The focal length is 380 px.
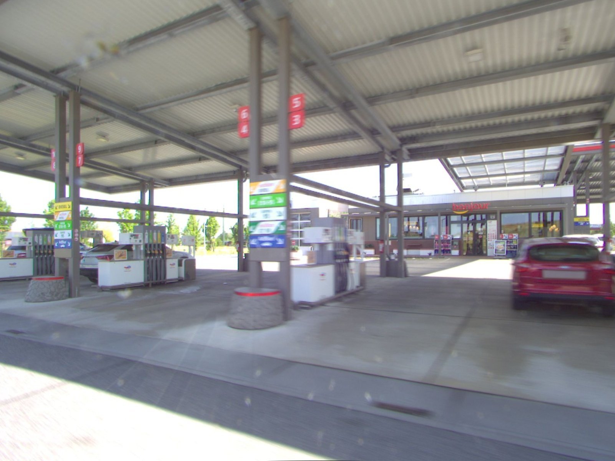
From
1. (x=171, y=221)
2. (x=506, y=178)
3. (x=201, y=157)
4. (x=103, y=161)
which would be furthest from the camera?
(x=171, y=221)

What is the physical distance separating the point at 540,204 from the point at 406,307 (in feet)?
68.0

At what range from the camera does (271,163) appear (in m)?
18.3

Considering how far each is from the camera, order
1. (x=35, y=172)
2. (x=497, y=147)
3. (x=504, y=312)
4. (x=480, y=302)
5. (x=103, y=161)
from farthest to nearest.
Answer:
(x=35, y=172), (x=103, y=161), (x=497, y=147), (x=480, y=302), (x=504, y=312)

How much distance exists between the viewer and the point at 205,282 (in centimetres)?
1365

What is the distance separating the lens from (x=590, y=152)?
21.7 meters

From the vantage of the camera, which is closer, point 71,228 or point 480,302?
point 480,302

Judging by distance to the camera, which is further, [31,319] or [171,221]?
[171,221]

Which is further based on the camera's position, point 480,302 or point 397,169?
point 397,169

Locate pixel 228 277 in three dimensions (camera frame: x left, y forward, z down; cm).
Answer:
(325, 1557, 185)

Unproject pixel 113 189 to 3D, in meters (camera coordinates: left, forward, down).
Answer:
(12.65, 24.94, -2.60)

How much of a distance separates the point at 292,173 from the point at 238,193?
36.0 feet

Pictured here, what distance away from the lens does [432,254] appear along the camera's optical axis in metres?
27.0

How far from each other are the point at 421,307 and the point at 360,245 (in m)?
3.46

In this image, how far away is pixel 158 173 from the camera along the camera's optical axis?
69.3ft

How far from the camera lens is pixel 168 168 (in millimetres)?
20096

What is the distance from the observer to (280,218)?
7.22m

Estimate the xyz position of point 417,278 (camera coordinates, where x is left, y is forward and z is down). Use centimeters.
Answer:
(-413, 1406, 173)

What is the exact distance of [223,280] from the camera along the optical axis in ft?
47.3

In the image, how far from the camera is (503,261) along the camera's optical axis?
22.0 m

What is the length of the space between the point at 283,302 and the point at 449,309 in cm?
368

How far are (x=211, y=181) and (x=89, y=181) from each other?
905 cm

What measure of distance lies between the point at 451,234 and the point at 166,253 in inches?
810
